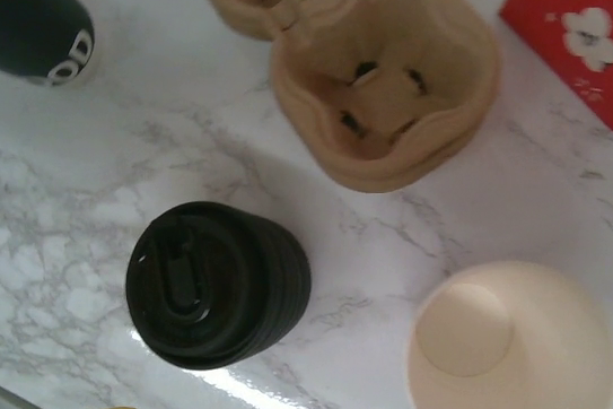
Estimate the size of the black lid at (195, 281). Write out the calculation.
Physical size ~ 8.5 cm
Edge pixels: (188, 204), (203, 366)
Apparent size = sqrt((203 - 188)**2 + (366 - 204)**2) = 163 px
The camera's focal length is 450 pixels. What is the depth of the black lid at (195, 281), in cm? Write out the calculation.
Distance = focal length * physical size / apparent size = 450 * 8.5 / 163 = 23.5 cm
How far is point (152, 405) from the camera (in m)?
0.309
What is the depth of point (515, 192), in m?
0.287
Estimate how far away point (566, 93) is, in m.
0.284
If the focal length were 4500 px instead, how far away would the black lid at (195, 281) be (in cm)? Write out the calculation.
Distance = focal length * physical size / apparent size = 4500 * 8.5 / 163 = 234.7 cm
